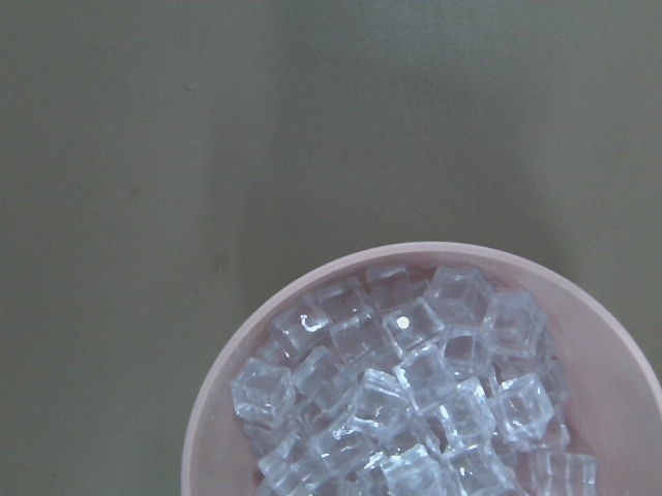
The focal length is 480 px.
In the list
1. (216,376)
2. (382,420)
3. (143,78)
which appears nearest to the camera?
(216,376)

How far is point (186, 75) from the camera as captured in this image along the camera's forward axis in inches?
10.93

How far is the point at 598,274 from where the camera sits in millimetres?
285

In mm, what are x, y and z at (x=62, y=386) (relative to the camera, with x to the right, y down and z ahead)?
(-166, 87, 295)

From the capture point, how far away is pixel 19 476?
30.0 cm

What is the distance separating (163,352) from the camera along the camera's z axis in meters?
0.29

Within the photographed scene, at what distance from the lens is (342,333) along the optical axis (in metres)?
0.23

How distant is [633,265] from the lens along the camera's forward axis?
0.28m

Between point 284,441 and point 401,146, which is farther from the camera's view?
point 401,146

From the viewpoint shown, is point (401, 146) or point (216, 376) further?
point (401, 146)

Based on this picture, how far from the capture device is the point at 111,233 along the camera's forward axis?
286 mm

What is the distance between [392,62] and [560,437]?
0.719 ft

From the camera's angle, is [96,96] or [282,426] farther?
[96,96]

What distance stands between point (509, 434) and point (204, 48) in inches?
10.45

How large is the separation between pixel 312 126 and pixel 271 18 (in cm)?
6.6

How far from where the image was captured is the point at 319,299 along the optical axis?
0.23 m

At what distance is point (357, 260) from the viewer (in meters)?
0.19

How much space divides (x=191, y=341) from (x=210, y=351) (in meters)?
0.01

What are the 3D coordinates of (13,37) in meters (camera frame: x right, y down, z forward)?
(-0.186, -0.122, 0.277)

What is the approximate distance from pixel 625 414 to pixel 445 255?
109 millimetres

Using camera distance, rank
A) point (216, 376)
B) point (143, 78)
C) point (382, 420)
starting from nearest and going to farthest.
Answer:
point (216, 376) < point (382, 420) < point (143, 78)

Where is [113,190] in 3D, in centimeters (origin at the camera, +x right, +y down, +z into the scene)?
(-13.0, -3.3, 28.4)

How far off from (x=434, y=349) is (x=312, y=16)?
0.20 metres
